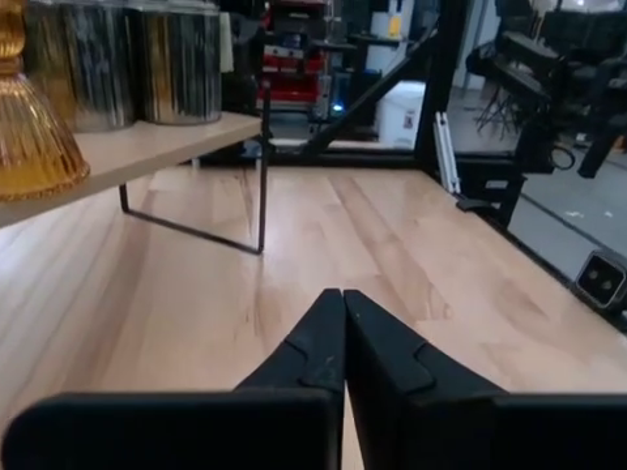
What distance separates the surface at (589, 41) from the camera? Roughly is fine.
760 mm from the camera.
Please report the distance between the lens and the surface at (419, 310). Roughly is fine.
The surface at (419, 310) sits about 400 mm away.
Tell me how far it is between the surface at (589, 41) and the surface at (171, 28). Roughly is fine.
It's about 766 mm.
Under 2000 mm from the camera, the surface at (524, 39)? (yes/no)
Yes.
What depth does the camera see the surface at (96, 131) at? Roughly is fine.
I'd say 320 mm.
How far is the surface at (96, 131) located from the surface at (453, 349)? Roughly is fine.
Somewhere around 336 mm.
